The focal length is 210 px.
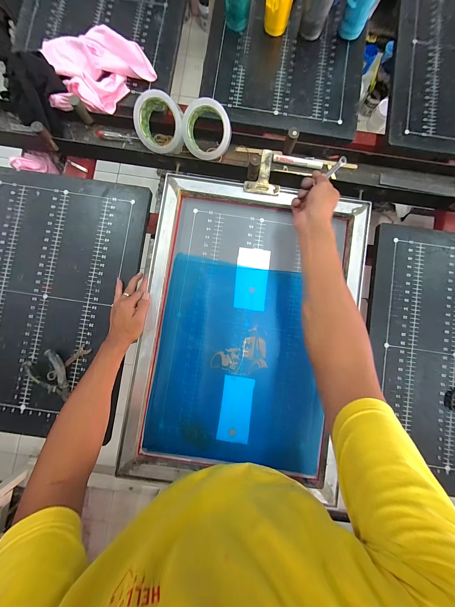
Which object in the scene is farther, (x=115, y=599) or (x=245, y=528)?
(x=245, y=528)

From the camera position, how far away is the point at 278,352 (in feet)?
1.562

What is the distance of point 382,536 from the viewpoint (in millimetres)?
175

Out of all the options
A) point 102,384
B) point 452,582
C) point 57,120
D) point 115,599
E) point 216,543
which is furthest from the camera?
point 57,120

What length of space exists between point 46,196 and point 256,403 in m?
0.696

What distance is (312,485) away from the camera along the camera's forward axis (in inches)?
17.64

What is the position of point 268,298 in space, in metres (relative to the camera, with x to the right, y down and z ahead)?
(0.095, -0.011, 0.485)

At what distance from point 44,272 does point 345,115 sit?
823mm

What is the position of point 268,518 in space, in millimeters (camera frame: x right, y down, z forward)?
(48, 247, 240)

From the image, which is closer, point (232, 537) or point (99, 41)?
point (232, 537)

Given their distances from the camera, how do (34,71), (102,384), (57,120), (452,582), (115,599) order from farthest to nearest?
(57,120)
(34,71)
(102,384)
(115,599)
(452,582)

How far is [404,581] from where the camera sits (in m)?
0.147

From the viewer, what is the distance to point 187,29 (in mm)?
1562

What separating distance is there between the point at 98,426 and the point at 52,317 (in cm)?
29.1

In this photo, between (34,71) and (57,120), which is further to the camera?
(57,120)

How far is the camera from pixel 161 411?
46.6cm

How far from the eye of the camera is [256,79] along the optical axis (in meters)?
0.531

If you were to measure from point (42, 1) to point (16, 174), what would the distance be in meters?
0.466

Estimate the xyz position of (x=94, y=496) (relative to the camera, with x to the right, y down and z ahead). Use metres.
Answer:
(-0.849, 1.233, 1.329)

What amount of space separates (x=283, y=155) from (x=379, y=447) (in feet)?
1.901

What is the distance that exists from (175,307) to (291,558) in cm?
40.8

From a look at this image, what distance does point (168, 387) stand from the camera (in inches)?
18.51

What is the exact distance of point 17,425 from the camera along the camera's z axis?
464 mm
